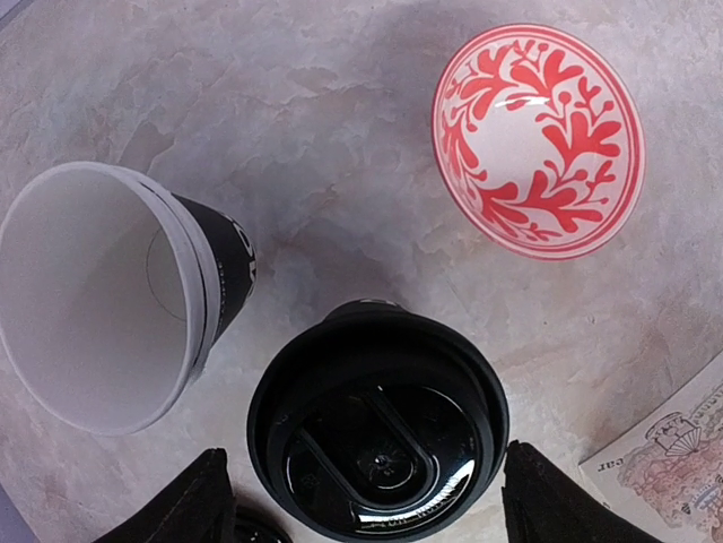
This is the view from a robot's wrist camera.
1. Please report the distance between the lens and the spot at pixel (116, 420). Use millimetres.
~107 mm
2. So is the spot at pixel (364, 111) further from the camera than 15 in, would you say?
No
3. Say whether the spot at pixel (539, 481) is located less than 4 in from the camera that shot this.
Yes
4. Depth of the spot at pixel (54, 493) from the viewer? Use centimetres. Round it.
~25 cm
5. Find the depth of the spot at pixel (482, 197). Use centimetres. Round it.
~20 cm
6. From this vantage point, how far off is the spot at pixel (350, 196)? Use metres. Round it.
~0.22 m
